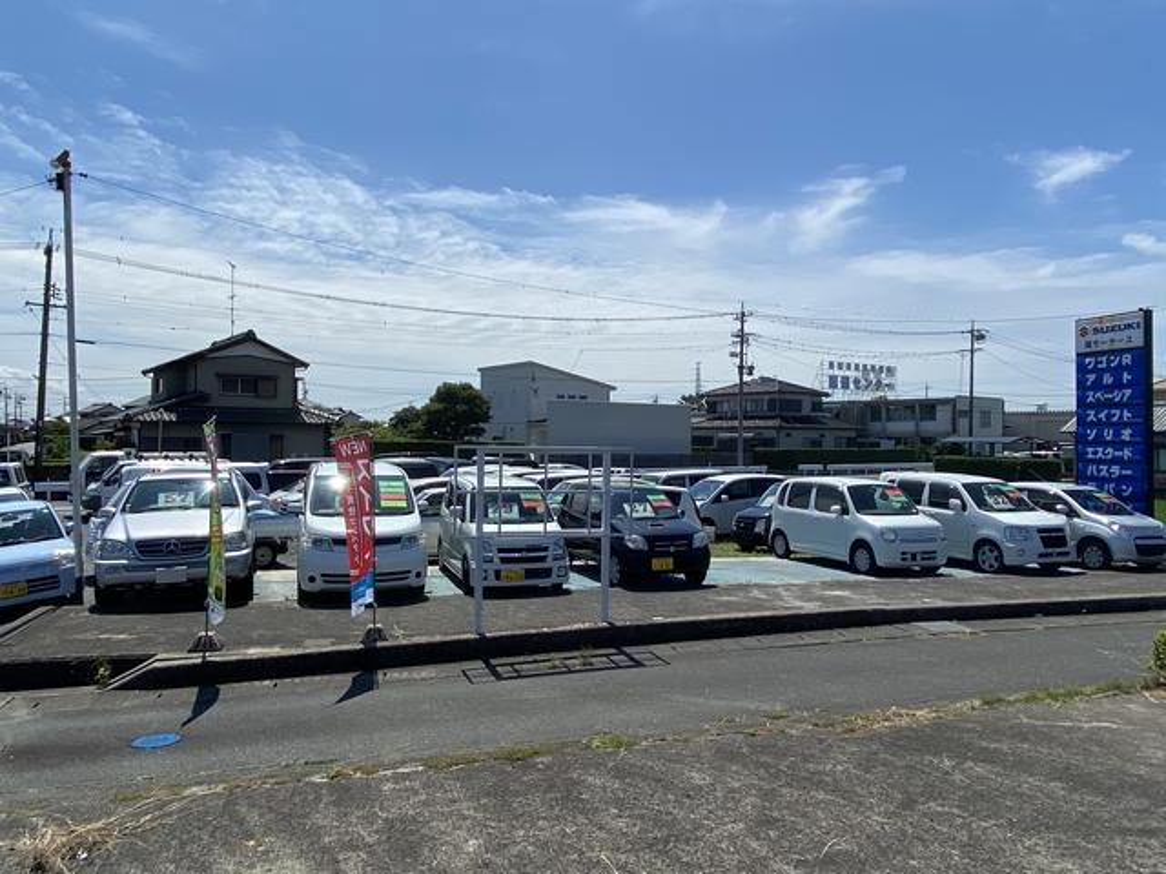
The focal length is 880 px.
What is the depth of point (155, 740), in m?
5.980
